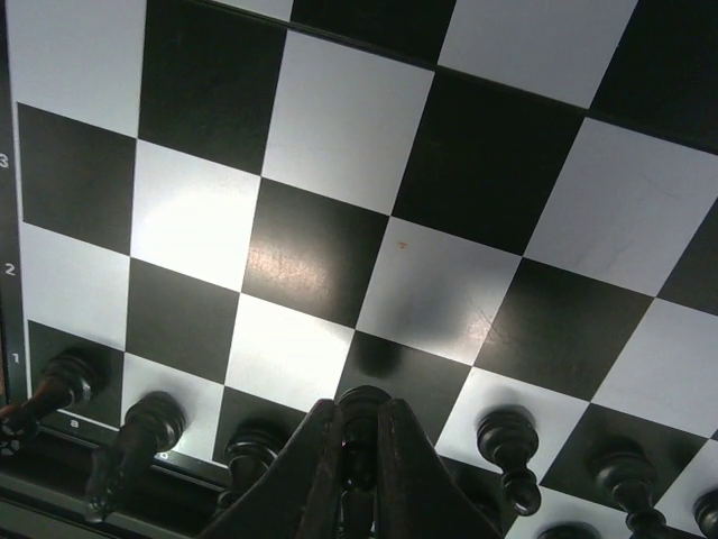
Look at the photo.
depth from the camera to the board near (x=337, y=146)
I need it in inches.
It's roughly 3.8 in from the lens.
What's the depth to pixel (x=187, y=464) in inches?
Close to 5.6 in.
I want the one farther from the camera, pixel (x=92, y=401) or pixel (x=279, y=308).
The farther one is pixel (x=92, y=401).
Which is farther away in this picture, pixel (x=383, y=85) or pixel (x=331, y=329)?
It would be pixel (x=331, y=329).
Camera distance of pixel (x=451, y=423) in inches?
Somewhere near 4.7 in.
